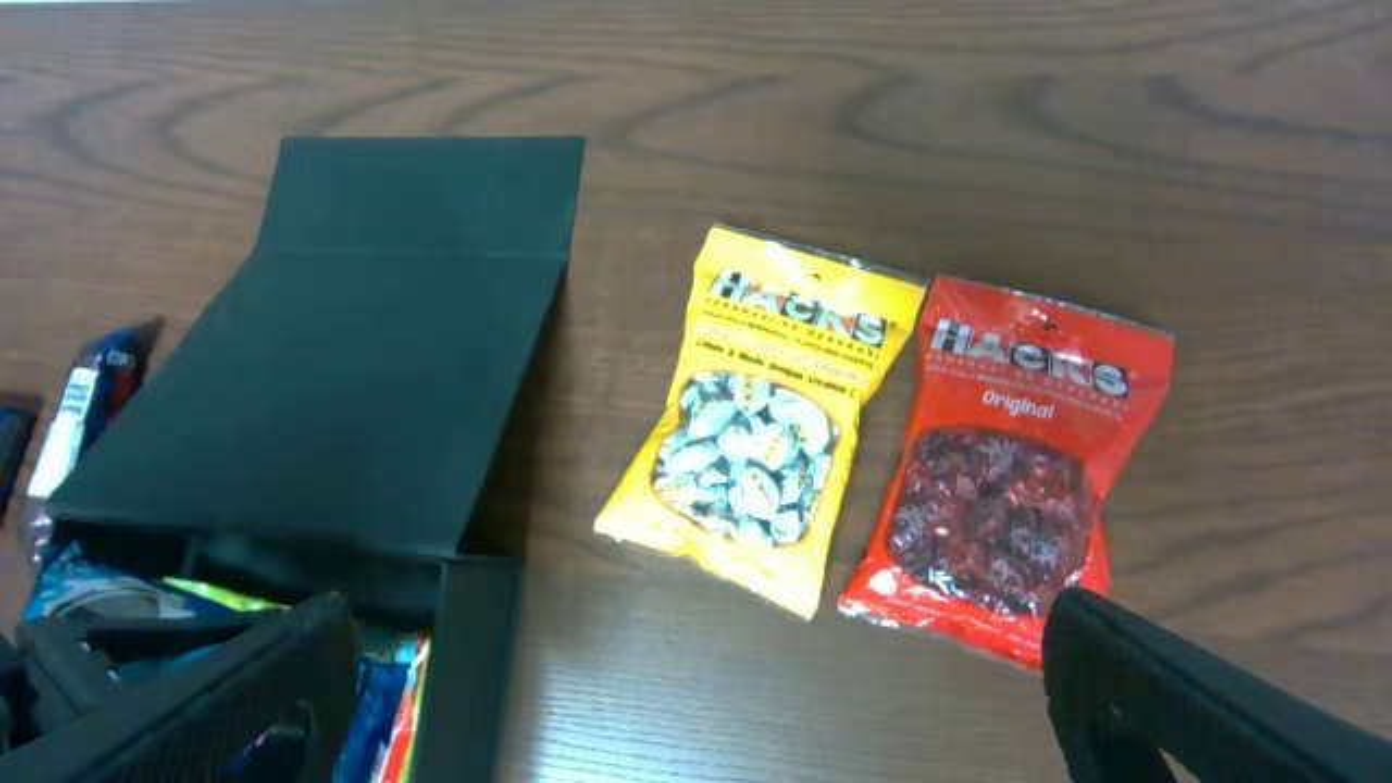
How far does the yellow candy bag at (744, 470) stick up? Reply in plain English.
It's 0.031 meters tall.
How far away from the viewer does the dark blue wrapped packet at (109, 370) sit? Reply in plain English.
Looks like 0.400 meters.
